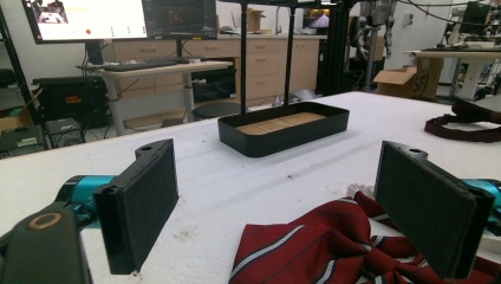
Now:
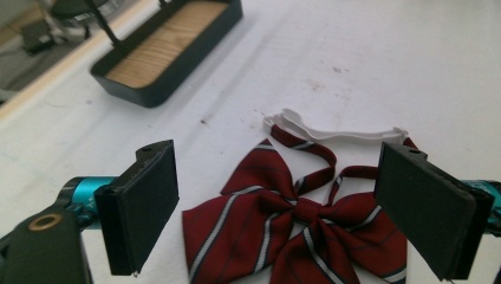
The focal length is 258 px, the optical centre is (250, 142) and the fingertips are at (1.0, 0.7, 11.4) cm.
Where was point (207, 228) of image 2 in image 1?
[266, 241]
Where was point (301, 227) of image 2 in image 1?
[372, 275]
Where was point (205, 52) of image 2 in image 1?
[307, 138]
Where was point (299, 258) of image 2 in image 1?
out of view
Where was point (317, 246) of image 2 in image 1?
out of view
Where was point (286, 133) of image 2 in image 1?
[369, 199]
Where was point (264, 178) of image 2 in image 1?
[339, 224]
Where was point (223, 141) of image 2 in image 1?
[304, 193]
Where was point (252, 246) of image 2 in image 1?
[309, 272]
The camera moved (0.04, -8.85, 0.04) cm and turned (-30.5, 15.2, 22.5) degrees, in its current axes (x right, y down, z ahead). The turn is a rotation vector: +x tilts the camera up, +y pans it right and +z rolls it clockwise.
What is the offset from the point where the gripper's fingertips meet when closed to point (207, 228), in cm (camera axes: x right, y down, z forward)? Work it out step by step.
Match in image 1: (266, 241)
Lens distortion: small
Corrected for the turn = (266, 241) rotated by (30.5, -15.2, -22.5) degrees = (207, 102)
Shift in y = 102 - 228 = -126 px
Pixels from centre = 102 - 142 = -40 px
Depth = (focal length * move down - pixels from centre * move ahead) / shift = (258 * (-8.85) - (-40) * 0.04) / (-126) = (-2283.3 - (-1.6)) / (-126) = -2281.7 / (-126) = 18.1 cm
Right of the camera = (x - centre x) * depth / focal length = (207 - 250) * 18.1 / 258 = -3.0 cm
Down from the camera = (y - centre y) * depth / focal length = (228 - 142) * 18.1 / 258 = 6.0 cm
From the fingertips = (right, down, depth) - fingertips = (-3.0, 6.0, 18.1) - (1.0, 0.7, 11.4) = (-4.0, 5.3, 6.7) cm
Between the fingers? no
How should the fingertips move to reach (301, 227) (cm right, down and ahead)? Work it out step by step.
Match in image 1: (372, 275)
Lens distortion: small
Corrected for the turn = (372, 275) rotated by (30.5, -15.2, -22.5) degrees = (300, 91)
Shift in y = 91 - 227 = -136 px
Pixels from centre = 91 - 142 = -51 px
Depth = (focal length * move down - pixels from centre * move ahead) / shift = (258 * (-8.85) - (-51) * 0.04) / (-136) = (-2283.3 - (-2.04)) / (-136) = -2281.26 / (-136) = 16.8 cm
Right of the camera = (x - centre x) * depth / focal length = (301 - 250) * 16.8 / 258 = 3.3 cm
Down from the camera = (y - centre y) * depth / focal length = (227 - 142) * 16.8 / 258 = 5.5 cm
From the fingertips = (right, down, depth) - fingertips = (3.3, 5.5, 16.8) - (1.0, 0.7, 11.4) = (2.3, 4.8, 5.4) cm
Between the fingers? no
